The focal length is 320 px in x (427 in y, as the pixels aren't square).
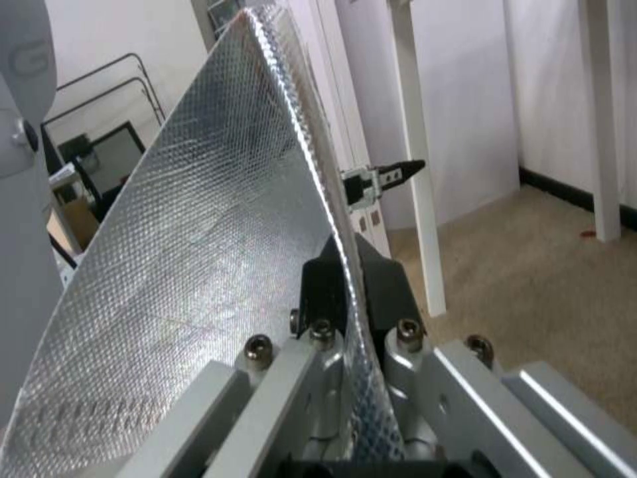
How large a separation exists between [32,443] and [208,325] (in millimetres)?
84

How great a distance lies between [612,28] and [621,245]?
43.2 centimetres

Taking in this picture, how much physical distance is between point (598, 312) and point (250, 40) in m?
0.950

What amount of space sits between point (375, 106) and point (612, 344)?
891mm

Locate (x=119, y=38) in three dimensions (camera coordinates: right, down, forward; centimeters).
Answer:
(-174.0, -133.9, 276.6)

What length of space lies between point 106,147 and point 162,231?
236.1 cm

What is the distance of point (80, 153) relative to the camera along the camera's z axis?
6.714ft

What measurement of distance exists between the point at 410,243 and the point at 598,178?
0.614 meters

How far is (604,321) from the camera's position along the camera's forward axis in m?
0.731

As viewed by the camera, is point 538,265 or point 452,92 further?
point 452,92

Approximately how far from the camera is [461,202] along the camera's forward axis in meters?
1.330

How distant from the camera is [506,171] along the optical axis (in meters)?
1.304

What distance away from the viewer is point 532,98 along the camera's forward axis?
1.164m

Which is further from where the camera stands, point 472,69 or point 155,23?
point 155,23

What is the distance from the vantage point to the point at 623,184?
0.901m

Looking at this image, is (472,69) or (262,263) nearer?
(262,263)

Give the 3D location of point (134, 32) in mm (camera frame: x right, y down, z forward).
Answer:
(-1623, -1383, 2786)

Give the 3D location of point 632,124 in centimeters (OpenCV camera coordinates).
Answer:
(82.1, -23.3, 83.3)

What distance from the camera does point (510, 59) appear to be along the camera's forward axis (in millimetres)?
1214

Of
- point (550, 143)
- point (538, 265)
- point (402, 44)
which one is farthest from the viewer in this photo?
point (550, 143)

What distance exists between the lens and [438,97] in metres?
1.205

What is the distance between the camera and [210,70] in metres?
0.139

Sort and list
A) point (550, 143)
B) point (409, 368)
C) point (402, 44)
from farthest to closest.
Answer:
point (550, 143)
point (402, 44)
point (409, 368)
